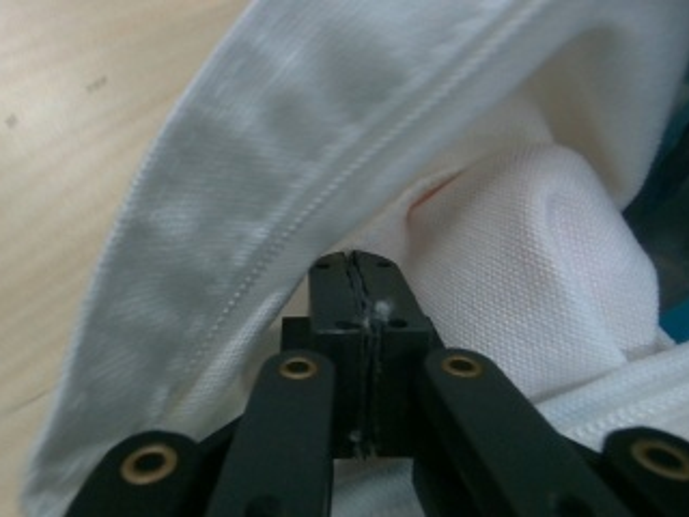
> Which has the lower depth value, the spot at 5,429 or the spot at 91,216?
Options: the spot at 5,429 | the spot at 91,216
the spot at 5,429
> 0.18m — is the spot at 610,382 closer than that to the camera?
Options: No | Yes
Yes
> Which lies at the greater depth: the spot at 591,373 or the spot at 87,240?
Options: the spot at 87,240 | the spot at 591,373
the spot at 87,240
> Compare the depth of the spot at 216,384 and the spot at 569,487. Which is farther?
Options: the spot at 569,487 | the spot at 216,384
the spot at 216,384
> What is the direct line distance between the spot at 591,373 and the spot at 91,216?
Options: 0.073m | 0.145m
0.145m
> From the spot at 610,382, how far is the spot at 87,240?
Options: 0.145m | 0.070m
0.145m
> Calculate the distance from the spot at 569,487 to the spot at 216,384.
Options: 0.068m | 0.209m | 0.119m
0.068m
